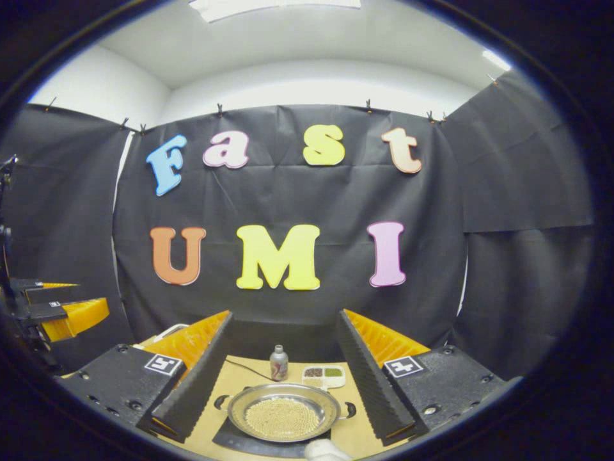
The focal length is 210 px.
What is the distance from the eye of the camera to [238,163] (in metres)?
0.93

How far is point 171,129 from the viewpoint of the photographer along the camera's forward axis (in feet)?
3.14

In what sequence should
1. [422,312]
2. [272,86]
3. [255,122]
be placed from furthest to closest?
[272,86]
[255,122]
[422,312]

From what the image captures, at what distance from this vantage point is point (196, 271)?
2.726ft

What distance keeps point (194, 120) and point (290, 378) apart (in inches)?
63.78

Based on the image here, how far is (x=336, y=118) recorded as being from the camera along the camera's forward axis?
0.97m

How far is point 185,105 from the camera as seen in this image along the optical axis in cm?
120.5

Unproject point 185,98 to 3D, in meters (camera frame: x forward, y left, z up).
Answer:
(1.250, 1.061, 1.394)

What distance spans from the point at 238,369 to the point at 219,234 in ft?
2.25

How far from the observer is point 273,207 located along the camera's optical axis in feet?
2.95

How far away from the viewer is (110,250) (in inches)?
28.18

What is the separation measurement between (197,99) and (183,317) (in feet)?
6.05

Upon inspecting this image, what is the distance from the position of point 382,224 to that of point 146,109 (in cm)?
216.3

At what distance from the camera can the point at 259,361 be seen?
700 millimetres

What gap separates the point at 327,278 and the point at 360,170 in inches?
22.38

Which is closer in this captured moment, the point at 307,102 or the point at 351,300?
the point at 351,300

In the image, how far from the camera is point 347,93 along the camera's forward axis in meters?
1.11

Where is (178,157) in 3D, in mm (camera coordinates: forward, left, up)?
(905, 689, 466)

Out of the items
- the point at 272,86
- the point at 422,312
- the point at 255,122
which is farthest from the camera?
the point at 272,86

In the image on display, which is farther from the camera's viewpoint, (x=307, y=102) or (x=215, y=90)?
(x=215, y=90)

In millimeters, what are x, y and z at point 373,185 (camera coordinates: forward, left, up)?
(884, -303, 230)

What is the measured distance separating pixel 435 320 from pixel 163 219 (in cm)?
146.7

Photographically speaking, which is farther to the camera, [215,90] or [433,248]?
[215,90]
